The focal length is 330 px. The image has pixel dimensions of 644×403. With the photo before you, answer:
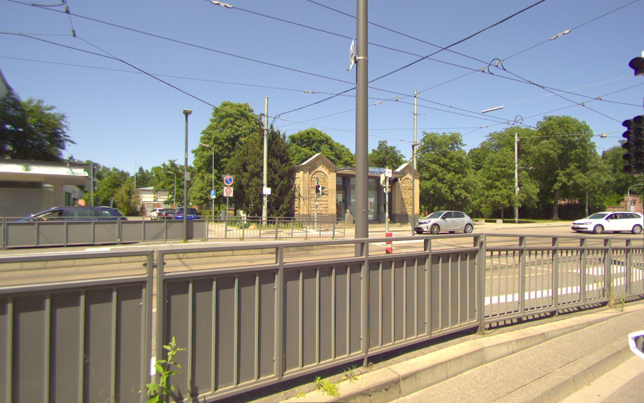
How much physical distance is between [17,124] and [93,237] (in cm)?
2013

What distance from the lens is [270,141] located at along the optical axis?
952 inches

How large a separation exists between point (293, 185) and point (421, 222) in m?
9.85

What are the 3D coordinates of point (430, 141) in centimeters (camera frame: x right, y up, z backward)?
(1095, 617, -3422)

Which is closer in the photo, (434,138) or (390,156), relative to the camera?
(434,138)

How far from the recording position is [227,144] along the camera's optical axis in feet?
125

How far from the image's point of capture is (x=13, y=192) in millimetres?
18031

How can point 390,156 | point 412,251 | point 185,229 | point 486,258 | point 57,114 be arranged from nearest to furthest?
point 486,258, point 412,251, point 185,229, point 57,114, point 390,156

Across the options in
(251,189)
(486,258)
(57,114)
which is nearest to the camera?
(486,258)

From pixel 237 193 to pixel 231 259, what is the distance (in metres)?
15.9

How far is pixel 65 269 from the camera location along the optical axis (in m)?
7.80

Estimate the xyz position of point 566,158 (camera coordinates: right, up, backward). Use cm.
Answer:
(3302, 601, -4507)

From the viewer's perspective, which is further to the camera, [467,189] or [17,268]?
[467,189]

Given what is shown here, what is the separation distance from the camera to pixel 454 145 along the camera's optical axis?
34532 millimetres

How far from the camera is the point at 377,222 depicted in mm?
27156

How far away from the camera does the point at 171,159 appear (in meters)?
57.3

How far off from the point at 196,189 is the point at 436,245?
3008cm

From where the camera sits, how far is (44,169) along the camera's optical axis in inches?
669

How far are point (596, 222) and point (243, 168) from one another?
81.4ft

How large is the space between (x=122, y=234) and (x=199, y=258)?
146 inches

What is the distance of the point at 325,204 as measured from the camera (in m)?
24.9

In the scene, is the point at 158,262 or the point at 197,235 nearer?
the point at 158,262

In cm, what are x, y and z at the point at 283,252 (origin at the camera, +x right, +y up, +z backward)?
(-138, -154, -1107)
